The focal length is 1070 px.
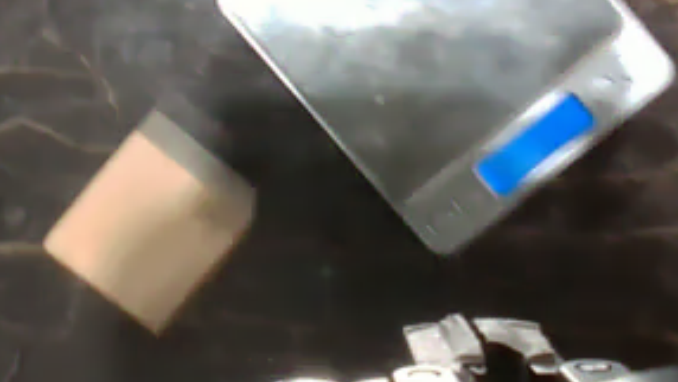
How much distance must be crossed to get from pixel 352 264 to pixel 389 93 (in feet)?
0.221

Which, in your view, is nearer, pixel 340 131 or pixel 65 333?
pixel 340 131

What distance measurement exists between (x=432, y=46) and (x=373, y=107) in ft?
0.098

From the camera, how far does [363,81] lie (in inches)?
14.85

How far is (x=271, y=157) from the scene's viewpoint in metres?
0.392

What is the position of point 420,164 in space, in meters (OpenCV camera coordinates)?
(0.029, -0.009, 0.384)

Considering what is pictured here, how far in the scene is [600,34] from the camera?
37.5 cm

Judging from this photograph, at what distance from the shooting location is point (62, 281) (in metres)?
0.402

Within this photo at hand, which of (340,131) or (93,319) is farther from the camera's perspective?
(93,319)

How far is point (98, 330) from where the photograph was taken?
1.333ft

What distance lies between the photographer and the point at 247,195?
1.287 ft

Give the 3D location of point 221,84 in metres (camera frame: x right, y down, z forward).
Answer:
(-0.042, -0.039, 0.385)

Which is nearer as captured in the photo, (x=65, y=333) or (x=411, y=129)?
(x=411, y=129)

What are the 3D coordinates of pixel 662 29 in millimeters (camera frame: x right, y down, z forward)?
(115, -57, 385)

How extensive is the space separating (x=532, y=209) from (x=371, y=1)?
0.098 metres

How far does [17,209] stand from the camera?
39.4cm

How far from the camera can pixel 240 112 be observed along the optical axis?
0.388m

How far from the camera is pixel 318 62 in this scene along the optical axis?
375 mm

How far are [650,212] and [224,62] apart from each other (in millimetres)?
165

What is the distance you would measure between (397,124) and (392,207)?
31 mm

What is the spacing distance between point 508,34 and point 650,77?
0.170 ft
